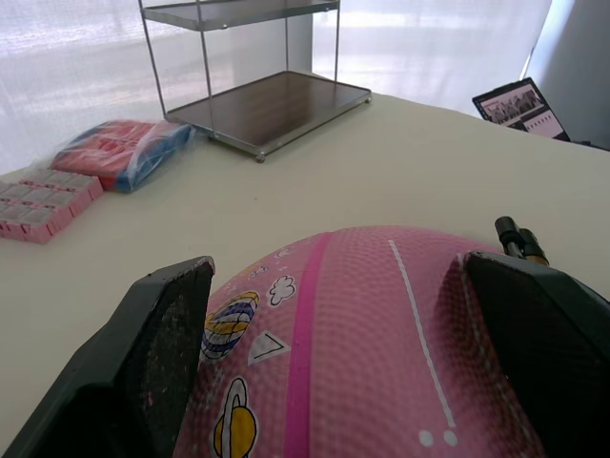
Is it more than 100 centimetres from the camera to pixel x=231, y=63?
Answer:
No
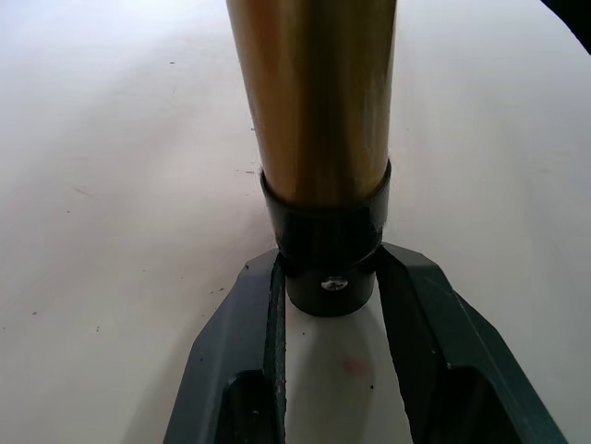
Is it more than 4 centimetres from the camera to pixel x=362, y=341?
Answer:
Yes
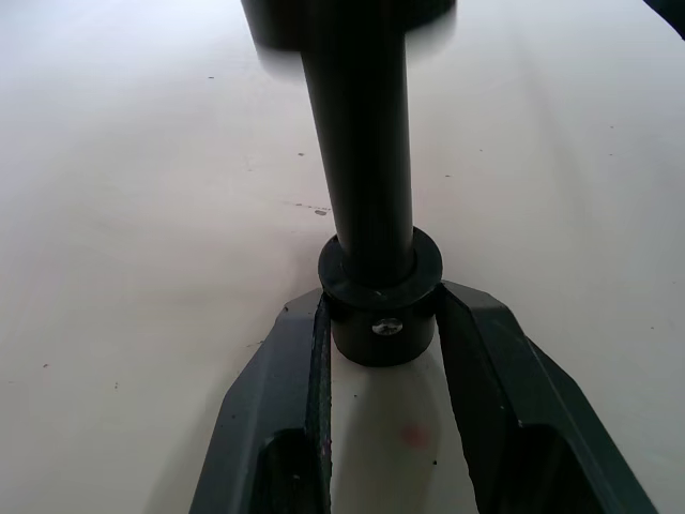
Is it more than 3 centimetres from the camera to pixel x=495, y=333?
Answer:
Yes
